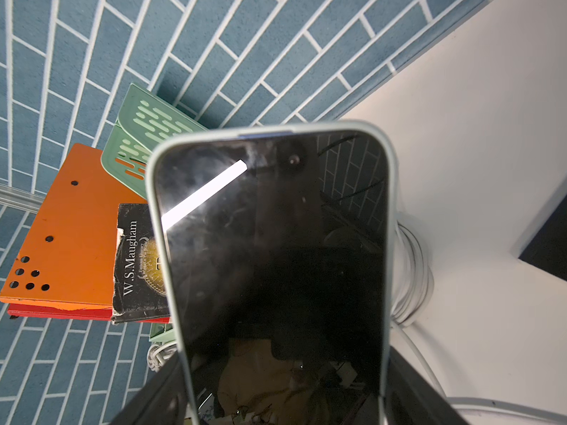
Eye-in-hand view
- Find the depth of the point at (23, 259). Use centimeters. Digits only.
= 29.8
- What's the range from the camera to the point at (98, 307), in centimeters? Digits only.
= 31.7
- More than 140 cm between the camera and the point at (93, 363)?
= No
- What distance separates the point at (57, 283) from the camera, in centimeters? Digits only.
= 30.1
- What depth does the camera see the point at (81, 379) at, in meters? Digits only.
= 0.543
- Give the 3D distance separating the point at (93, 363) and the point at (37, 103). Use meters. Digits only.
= 0.548
